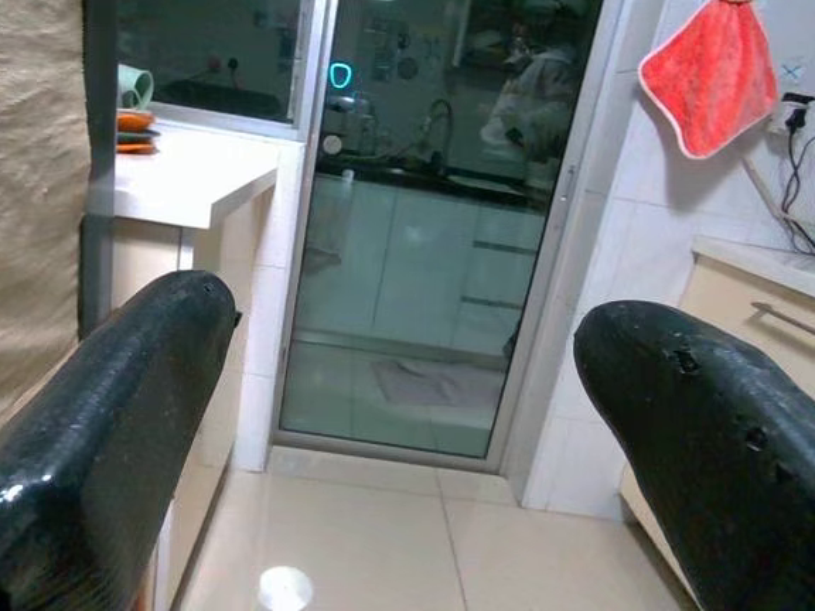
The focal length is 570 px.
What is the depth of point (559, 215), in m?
1.290
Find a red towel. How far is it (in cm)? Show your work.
Position in the image: (709, 77)
Endpoints: (691, 18), (763, 118)
Span in the image = √((763 − 691)² + (118 − 18)²) = 123 px
Actual span ≈ 22.5 cm
Distance from the camera = focal length × actual span ÷ span in the image = 570 × 22.5 ÷ 123 = 104.3 cm
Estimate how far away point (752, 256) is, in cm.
104.4
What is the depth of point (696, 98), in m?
1.038
